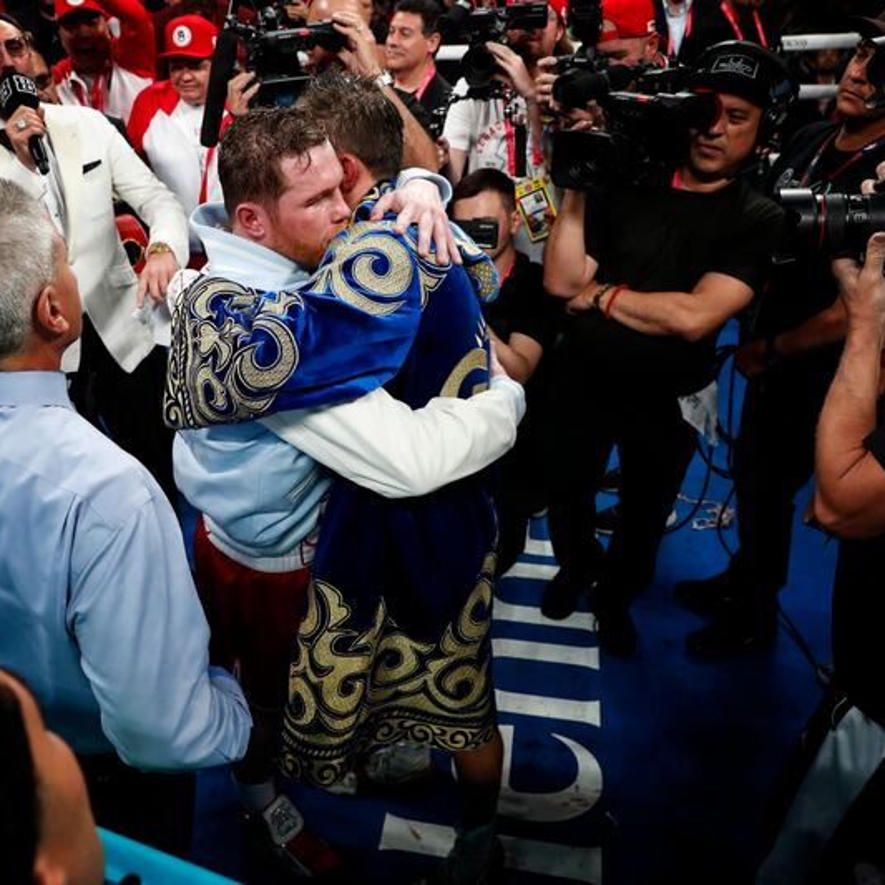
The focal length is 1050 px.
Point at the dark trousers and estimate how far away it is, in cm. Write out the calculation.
Location: (774, 465)
Edges: (751, 601), (797, 359)
Apparent size = √((797 − 751)² + (601 − 359)²) = 246 px
Physical size ≈ 59.4 cm
Distance from the camera = focal length × physical size / apparent size = 1050 × 59.4 / 246 = 253.5 cm
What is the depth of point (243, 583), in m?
1.853
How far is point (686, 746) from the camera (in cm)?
233.7
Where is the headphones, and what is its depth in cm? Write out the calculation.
Location: (761, 75)
Edges: (718, 44), (787, 113)
Apparent size = √((787 − 718)² + (113 − 44)²) = 98 px
Physical size ≈ 20.8 cm
Distance from the camera = focal length × physical size / apparent size = 1050 × 20.8 / 98 = 222.9 cm
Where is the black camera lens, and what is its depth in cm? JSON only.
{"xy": [834, 220], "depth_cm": 169.9}
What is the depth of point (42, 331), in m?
1.489
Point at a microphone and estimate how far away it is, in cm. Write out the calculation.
Location: (218, 87)
Edges: (206, 146), (228, 32)
Apparent size = √((228 − 206)² + (146 − 32)²) = 116 px
Physical size ≈ 30.4 cm
Distance from the camera = focal length × physical size / apparent size = 1050 × 30.4 / 116 = 275.2 cm
